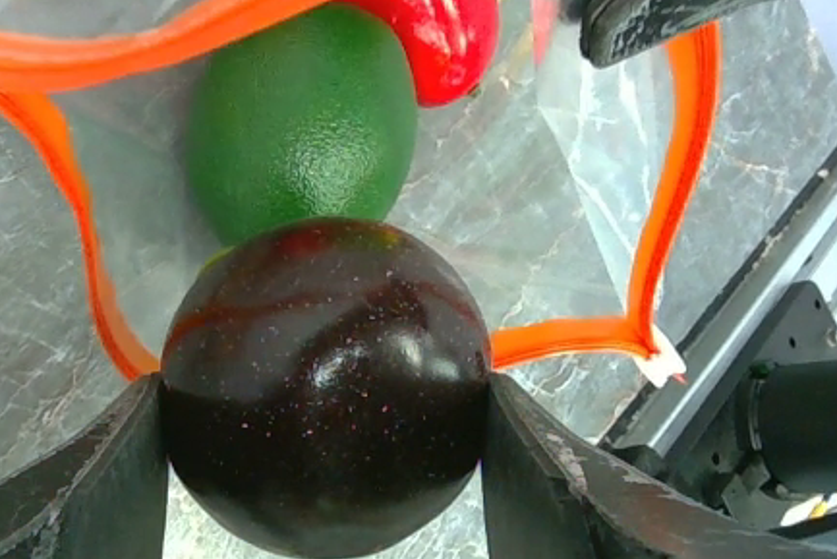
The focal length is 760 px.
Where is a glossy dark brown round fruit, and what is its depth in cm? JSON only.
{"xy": [325, 383], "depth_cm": 12.4}
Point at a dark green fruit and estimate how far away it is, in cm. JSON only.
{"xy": [298, 122], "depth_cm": 20.1}
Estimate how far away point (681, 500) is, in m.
0.09
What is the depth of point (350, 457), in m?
0.12
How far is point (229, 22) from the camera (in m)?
0.10
